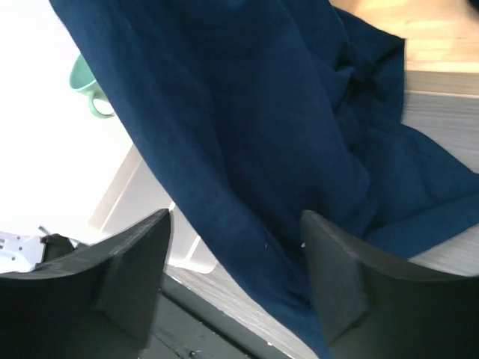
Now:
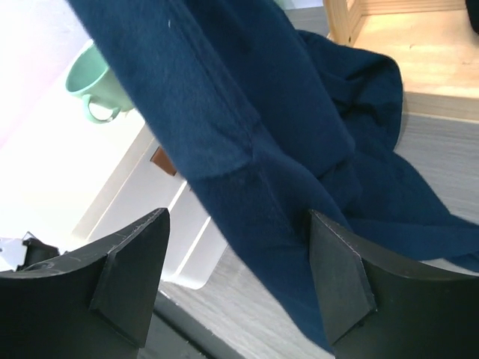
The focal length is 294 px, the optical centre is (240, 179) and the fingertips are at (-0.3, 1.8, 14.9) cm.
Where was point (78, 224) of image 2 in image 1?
[92, 215]
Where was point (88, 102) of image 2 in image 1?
[92, 98]
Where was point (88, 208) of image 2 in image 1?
[101, 199]
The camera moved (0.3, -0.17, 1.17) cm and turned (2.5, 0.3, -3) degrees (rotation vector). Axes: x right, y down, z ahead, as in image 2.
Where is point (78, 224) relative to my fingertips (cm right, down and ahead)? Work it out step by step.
Match in image 1: (92, 215)
Lens distortion: small
With the camera's turn undone = (92, 215) rotated by (-2.5, -0.3, 3) degrees = (87, 220)
Parallax in x = 87 − 78 = 9 px, too small to triangulate
Estimated depth ≈ 29.0 cm
Right of the camera ≈ -16.2 cm
Down from the camera ≈ 4.5 cm
From the fingertips = (right, down, depth) − fingertips = (-16.2, 4.5, 29.0) − (-0.3, 1.8, 14.9) = (-15.9, 2.7, 14.1) cm
Between the fingers? no
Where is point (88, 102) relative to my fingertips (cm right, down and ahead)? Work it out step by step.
Match in image 1: (92, 98)
Lens distortion: small
With the camera's turn undone = (92, 98) rotated by (-2.5, -0.3, 3) degrees = (96, 104)
Parallax in x = 96 − 88 = 8 px, too small to triangulate
Estimated depth ≈ 30.2 cm
Right of the camera ≈ -15.8 cm
Down from the camera ≈ -7.9 cm
From the fingertips = (right, down, depth) − fingertips = (-15.8, -7.9, 30.2) − (-0.3, 1.8, 14.9) = (-15.5, -9.7, 15.3) cm
Between the fingers? no
